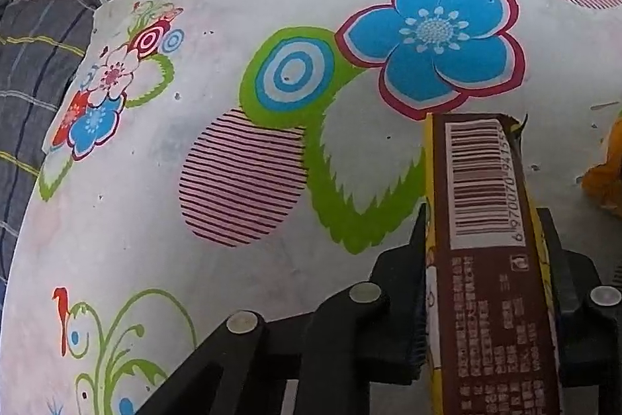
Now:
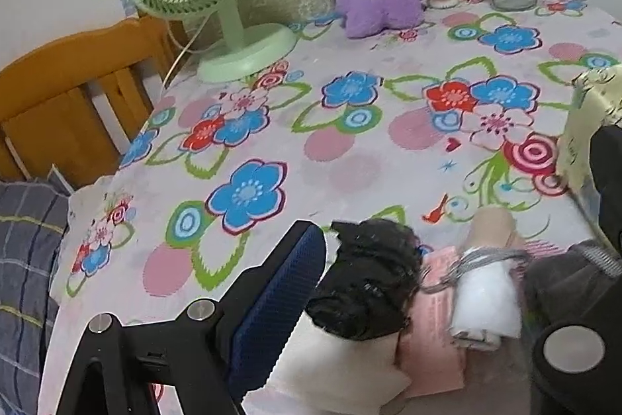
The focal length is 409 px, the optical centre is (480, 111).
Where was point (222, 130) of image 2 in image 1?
out of view
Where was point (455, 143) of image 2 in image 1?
out of view
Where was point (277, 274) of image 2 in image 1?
on the gripper
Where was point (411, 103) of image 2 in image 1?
out of view
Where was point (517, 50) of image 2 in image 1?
out of view
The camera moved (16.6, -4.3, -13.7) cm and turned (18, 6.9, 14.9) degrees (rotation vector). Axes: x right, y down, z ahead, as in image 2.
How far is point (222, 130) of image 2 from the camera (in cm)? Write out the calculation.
In image 1: out of view, so can't triangulate
Estimated depth ≈ 40.3 cm
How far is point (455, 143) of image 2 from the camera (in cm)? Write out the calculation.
In image 1: out of view, so can't triangulate
Estimated depth ≈ 36.5 cm
